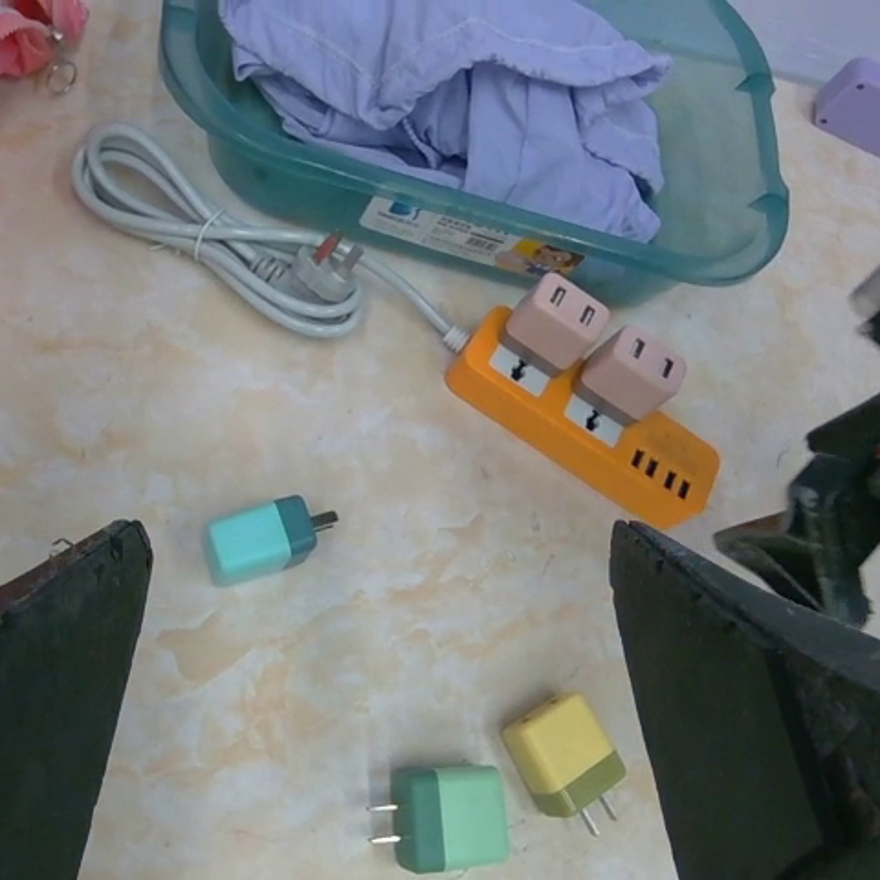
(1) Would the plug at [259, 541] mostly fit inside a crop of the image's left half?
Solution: Yes.
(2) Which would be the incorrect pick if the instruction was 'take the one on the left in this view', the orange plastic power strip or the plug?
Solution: The orange plastic power strip.
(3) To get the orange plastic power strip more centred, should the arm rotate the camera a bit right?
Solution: Yes.
